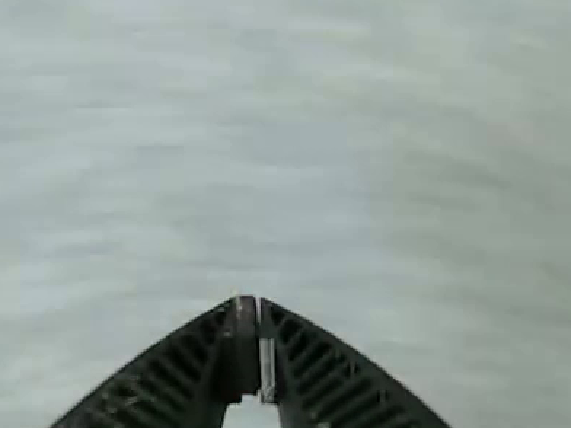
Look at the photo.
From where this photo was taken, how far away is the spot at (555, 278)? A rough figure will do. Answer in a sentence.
The depth is 261 mm.
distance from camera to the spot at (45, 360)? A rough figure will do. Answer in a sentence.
I'd say 249 mm.
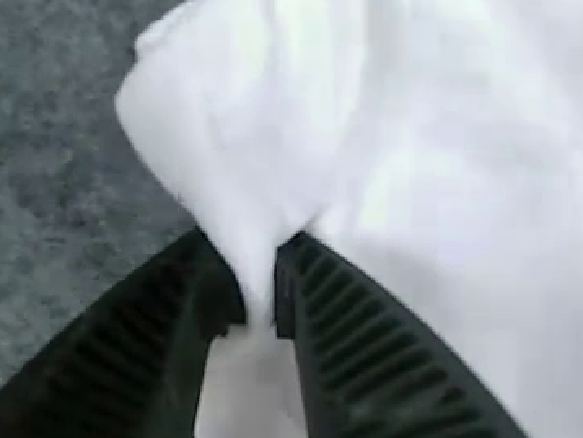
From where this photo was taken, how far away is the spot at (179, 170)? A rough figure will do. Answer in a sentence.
The depth is 117 mm.
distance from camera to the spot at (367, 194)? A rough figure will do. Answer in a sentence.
I'd say 118 mm.
